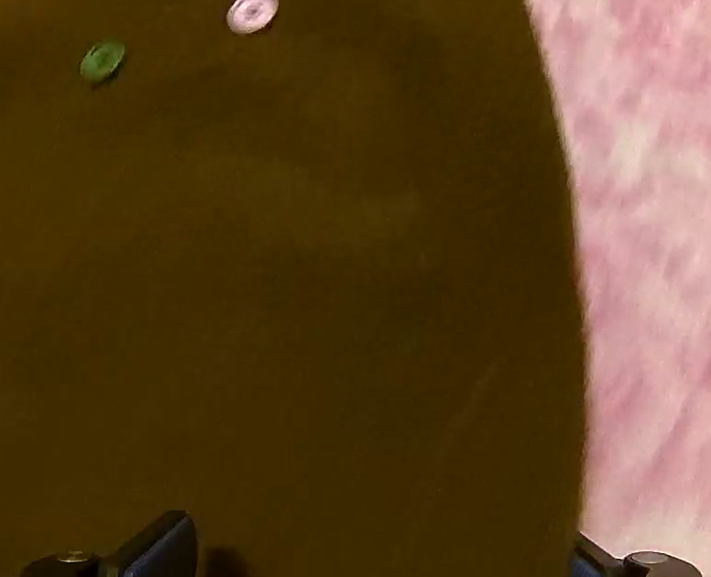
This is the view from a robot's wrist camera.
Please report the distance between the lens and the point at (x=162, y=496).
It's about 17.8 centimeters away.
Find the depth of the point at (x=121, y=287).
Close to 20.5 centimeters.
What depth would a depth sensor at the camera report for the garment at pixel (x=170, y=321)?
It's roughly 19.8 centimeters from the lens.
I'm wondering how far the point at (x=162, y=496) is from the garment at pixel (x=170, y=321).
Around 5.2 centimeters.
